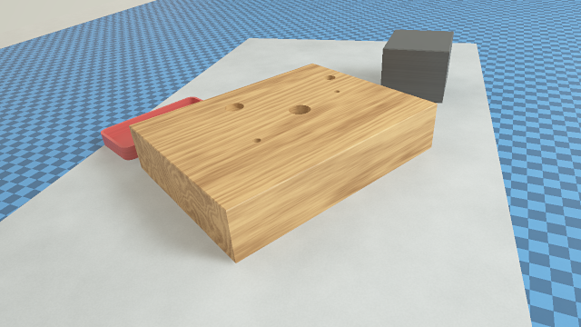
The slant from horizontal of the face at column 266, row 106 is 0 degrees.
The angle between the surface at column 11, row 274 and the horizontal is 0 degrees.
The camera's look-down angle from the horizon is 32 degrees.
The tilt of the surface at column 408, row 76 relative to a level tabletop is 90 degrees.
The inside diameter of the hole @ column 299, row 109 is 0.014 meters.
